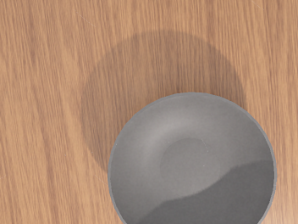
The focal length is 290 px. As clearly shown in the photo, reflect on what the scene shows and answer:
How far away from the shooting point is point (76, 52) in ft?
1.198

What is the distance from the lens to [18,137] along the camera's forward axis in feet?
1.237

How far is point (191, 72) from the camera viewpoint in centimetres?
35.3

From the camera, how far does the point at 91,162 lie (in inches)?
14.58

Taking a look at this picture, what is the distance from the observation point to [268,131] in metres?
0.348

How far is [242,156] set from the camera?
0.339 meters

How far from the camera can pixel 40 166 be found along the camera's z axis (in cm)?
37.7

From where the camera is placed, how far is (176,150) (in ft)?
1.167
